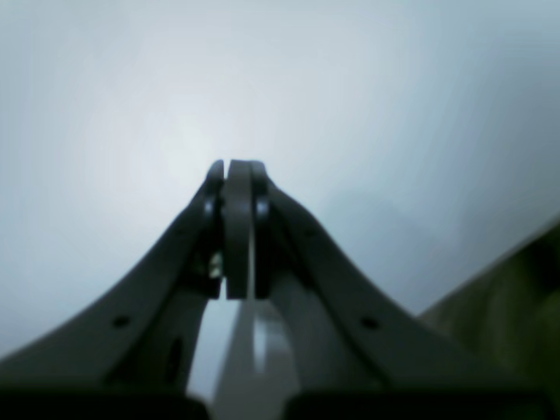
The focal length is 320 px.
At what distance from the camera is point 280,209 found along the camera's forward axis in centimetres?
9.2

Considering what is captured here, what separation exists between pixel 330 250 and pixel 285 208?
0.020 meters

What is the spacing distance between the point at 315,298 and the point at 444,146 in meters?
0.191

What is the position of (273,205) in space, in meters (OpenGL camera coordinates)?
(-0.002, 0.001, -0.094)

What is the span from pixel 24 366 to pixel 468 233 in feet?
0.778

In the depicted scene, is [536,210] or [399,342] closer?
[399,342]

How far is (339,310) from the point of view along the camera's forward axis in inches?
2.41

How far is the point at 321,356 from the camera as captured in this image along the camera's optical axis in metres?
0.067

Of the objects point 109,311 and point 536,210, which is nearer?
point 109,311

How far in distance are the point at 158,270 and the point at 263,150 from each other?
147 millimetres

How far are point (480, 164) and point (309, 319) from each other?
0.665ft

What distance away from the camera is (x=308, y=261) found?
7.3 centimetres

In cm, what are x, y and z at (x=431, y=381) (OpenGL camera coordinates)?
(2.2, -2.5, -4.9)

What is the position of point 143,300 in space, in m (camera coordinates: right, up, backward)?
(-0.027, -0.018, -0.060)

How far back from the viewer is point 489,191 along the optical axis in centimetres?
22.3

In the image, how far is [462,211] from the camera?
0.723ft

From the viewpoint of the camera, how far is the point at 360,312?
6.1 cm

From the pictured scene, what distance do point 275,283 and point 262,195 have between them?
26mm

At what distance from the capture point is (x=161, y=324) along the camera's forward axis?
0.058 metres

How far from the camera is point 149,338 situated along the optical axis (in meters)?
0.054
